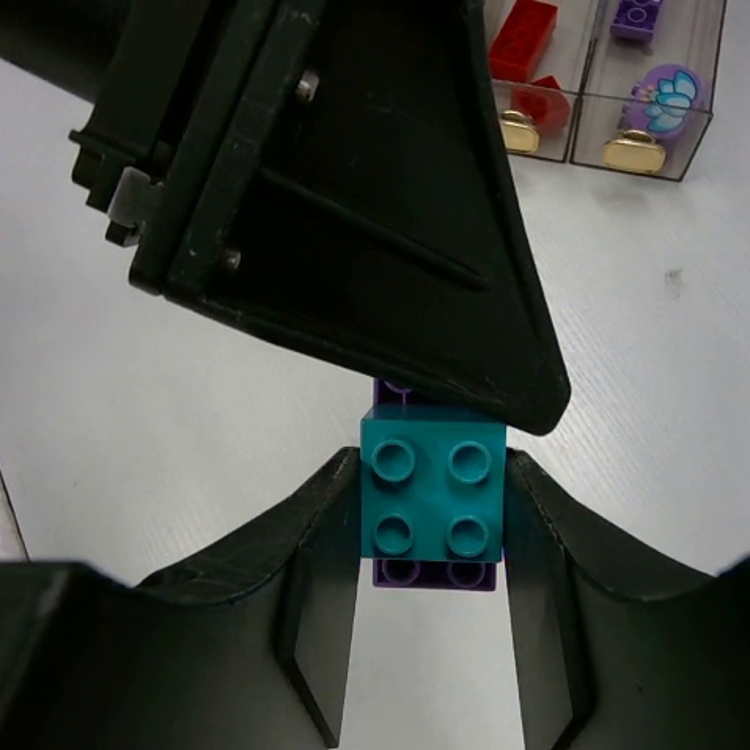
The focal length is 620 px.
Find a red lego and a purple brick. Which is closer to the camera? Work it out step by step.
Red lego: pixel (522, 40), depth ≈ 44.1 cm
Purple brick: pixel (422, 574), depth ≈ 14.5 cm
Comparison: 14.5 < 44.1
Closer: purple brick
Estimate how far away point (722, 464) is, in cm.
35.7
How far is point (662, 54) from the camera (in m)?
0.458
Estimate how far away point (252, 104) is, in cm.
9.0
